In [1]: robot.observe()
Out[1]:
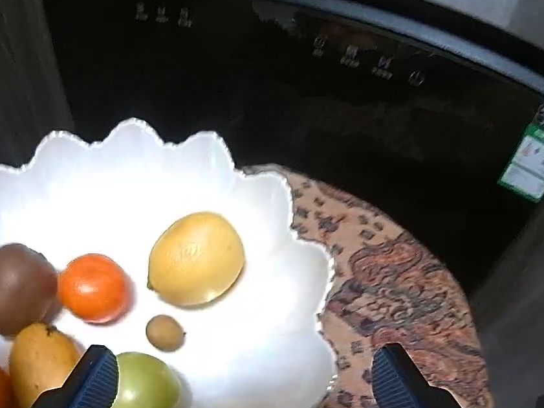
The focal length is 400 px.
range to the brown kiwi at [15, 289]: 221 mm
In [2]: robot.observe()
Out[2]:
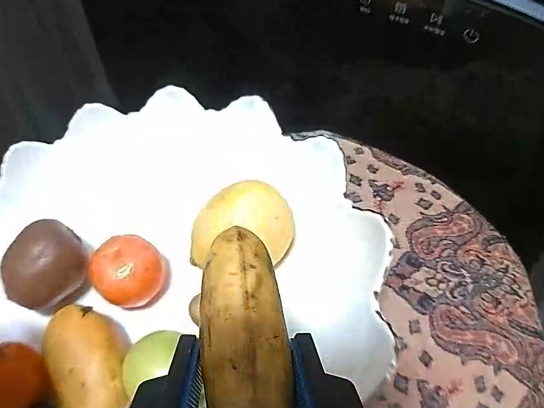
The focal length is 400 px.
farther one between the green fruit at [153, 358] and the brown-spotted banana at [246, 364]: the green fruit
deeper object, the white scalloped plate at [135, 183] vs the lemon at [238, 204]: the white scalloped plate
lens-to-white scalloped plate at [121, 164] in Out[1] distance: 285 mm
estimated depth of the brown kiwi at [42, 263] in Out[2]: 219 mm
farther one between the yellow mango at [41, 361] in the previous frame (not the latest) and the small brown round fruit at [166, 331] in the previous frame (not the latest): the small brown round fruit
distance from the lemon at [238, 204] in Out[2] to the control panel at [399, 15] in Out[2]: 191 mm
